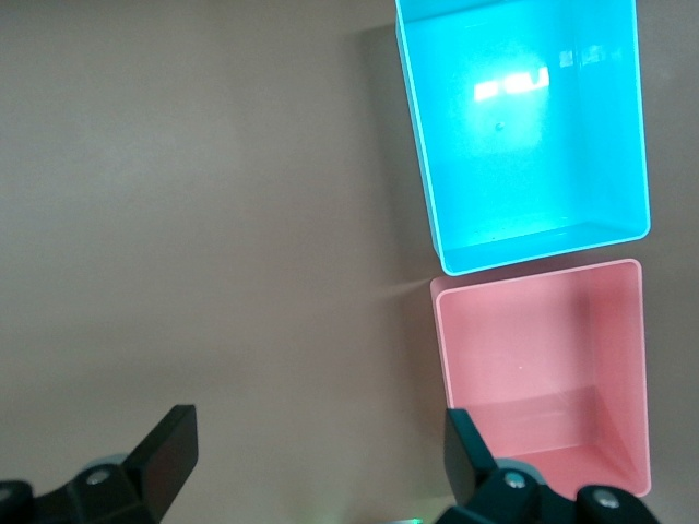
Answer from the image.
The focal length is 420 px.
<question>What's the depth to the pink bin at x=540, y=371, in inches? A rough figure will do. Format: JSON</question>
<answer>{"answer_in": 24}</answer>
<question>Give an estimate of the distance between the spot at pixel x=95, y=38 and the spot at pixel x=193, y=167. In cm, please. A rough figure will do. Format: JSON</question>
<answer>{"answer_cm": 20}</answer>
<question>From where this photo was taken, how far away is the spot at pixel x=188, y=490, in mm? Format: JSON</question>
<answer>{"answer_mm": 651}</answer>
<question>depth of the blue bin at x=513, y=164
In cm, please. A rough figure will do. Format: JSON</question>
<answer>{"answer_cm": 55}</answer>
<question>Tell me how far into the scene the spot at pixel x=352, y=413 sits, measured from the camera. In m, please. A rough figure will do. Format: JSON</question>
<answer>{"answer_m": 0.62}</answer>
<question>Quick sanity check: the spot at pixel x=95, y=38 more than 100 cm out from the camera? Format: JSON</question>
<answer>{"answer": false}</answer>
